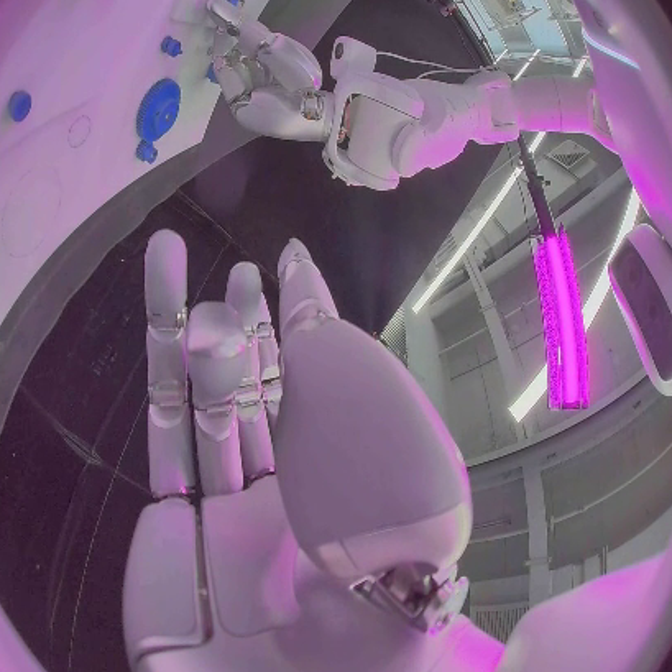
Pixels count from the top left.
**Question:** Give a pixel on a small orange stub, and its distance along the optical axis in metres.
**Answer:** Small orange stub not found

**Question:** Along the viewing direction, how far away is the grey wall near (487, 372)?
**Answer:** 2.43 m

